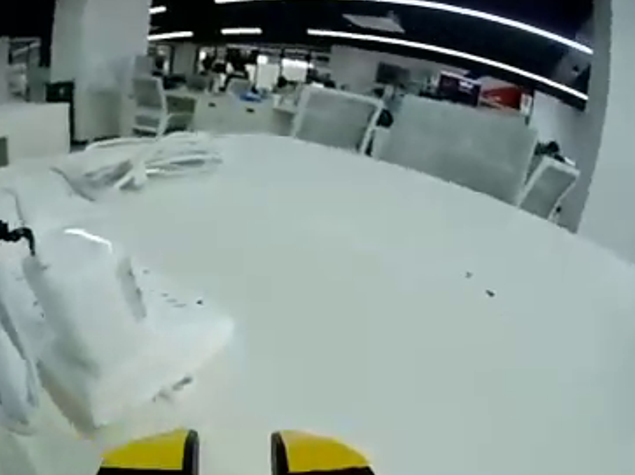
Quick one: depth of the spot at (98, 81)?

139.8 inches

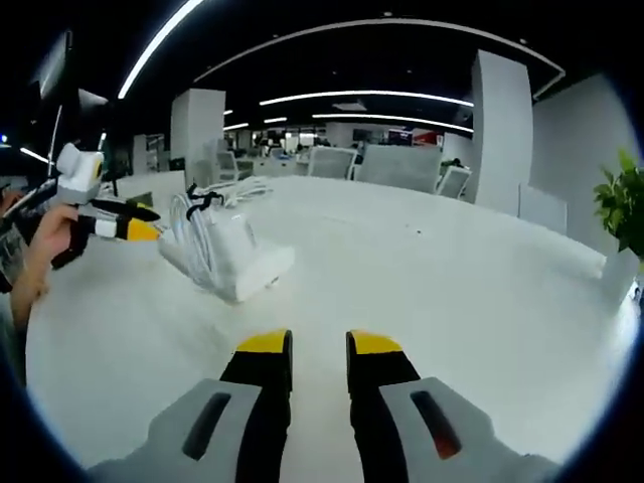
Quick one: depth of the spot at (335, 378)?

4.7 inches

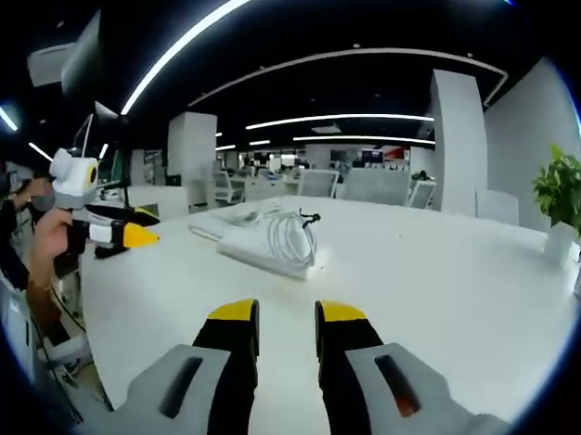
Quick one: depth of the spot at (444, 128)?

66.2 inches

